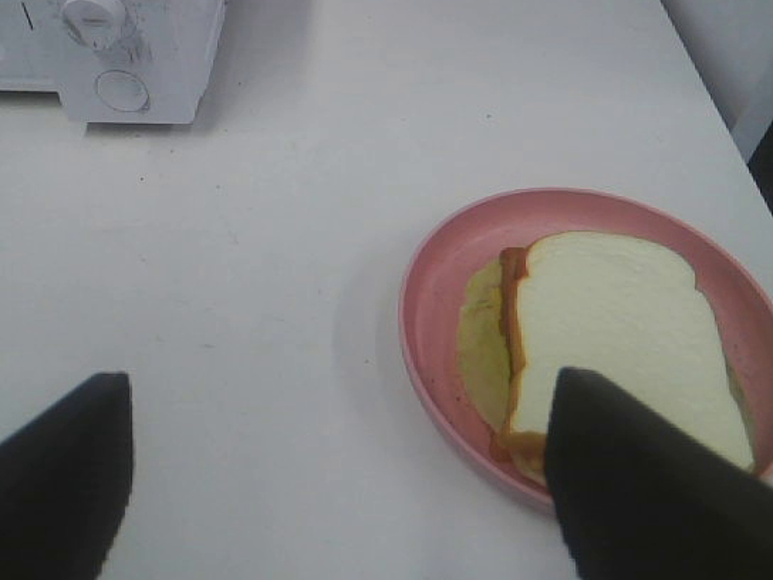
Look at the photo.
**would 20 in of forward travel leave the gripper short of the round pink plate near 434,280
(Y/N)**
N

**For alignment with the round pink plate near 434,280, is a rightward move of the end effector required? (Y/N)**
Y

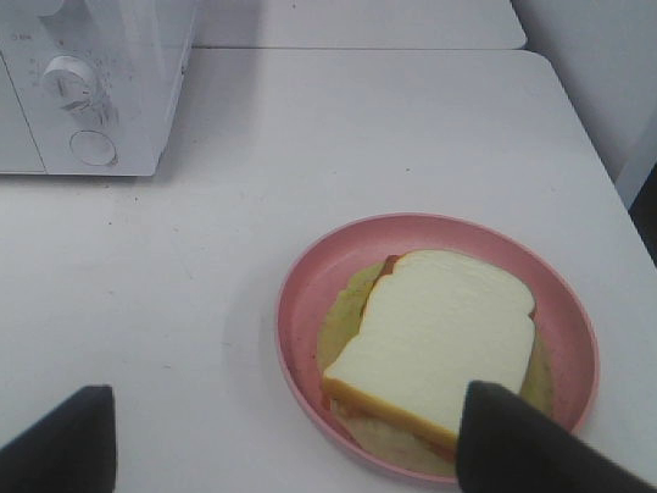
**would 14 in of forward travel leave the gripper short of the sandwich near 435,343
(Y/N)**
N

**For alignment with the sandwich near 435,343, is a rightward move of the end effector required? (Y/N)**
Y

